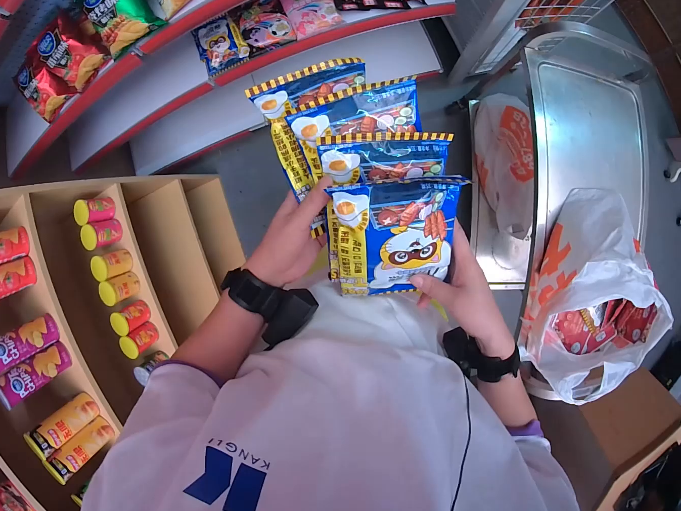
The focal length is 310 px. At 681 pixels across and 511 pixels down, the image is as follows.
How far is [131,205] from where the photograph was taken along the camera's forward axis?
925 mm

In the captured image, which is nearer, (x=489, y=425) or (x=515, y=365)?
(x=489, y=425)

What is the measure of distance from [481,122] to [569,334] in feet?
2.25

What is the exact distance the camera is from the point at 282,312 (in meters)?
0.32

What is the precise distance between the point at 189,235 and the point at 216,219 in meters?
0.20

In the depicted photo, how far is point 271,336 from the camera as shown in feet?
1.08

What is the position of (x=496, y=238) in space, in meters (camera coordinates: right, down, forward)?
(0.561, -0.058, 1.011)

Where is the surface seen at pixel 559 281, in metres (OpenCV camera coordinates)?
(0.420, 0.050, 0.480)

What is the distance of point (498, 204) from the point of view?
944mm

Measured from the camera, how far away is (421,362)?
0.29 meters

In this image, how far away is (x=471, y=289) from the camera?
0.30m

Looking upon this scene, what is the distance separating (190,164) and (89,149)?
1.673 ft

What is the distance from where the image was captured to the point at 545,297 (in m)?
0.49

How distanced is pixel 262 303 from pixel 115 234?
0.64 m

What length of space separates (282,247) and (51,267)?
46.76 inches

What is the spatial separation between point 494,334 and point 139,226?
3.705 feet

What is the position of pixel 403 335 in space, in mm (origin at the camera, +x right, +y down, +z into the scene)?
(72, 90, 339)

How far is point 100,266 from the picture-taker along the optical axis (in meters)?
0.61

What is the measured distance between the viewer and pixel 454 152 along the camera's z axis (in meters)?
1.17
